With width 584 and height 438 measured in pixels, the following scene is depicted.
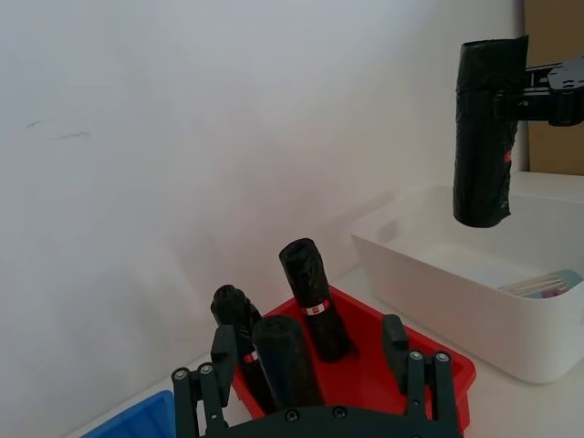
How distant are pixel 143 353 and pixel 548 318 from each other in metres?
0.473

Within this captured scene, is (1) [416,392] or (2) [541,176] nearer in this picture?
(1) [416,392]

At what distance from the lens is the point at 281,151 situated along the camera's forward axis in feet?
1.781

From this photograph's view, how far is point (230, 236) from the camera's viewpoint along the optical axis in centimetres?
52.5

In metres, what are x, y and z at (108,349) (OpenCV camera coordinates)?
(-0.243, 0.178, 0.467)

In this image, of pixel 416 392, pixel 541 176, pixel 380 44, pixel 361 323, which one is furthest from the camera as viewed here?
pixel 541 176

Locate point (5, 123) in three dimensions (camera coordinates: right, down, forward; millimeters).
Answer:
(-308, -96, 380)

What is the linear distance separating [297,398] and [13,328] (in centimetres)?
34.9

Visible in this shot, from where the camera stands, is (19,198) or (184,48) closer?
(19,198)

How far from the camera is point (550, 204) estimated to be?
44.6cm

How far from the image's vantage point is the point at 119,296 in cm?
46.3

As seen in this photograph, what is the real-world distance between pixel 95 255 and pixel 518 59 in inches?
18.68

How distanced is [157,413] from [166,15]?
461mm

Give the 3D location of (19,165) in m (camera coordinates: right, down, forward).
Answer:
(-0.301, -0.053, 0.391)

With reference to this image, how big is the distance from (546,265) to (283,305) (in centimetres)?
35.7

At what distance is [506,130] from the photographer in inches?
10.49

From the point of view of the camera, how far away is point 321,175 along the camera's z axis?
22.99 inches

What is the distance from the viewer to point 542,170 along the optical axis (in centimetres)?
77.1

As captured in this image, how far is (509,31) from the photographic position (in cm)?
73.7

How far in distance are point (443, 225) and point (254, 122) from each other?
0.355 m

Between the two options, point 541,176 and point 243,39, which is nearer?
point 243,39

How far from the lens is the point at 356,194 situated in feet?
2.047

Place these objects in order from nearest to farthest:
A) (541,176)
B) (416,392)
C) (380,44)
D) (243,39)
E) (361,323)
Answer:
(416,392) < (361,323) < (243,39) < (380,44) < (541,176)
